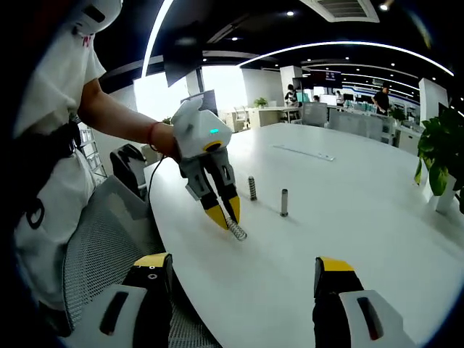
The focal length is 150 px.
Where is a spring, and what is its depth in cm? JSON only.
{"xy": [237, 231], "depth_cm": 23.6}
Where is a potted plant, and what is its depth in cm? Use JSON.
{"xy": [259, 103], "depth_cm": 412.6}
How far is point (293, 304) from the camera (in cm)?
14.6
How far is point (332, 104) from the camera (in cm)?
218.5
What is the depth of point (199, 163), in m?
0.233
